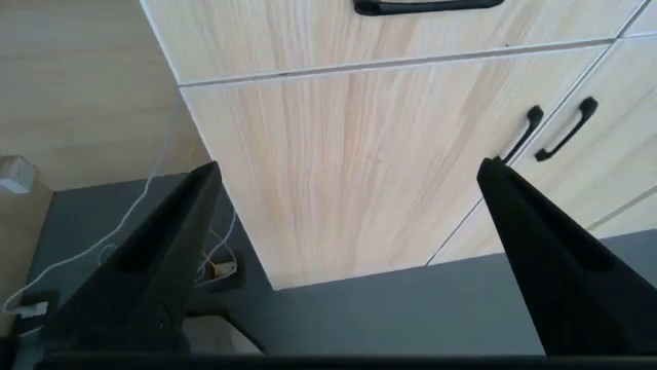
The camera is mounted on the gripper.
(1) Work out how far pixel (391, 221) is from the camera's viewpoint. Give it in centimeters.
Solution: 72.3 cm
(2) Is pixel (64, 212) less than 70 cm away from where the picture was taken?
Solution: no
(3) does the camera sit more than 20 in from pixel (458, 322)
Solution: yes
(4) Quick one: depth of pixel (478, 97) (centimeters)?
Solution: 43.6 cm
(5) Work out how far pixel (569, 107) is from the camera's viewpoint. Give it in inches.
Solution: 19.0 in
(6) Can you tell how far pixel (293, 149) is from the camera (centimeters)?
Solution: 45.9 cm
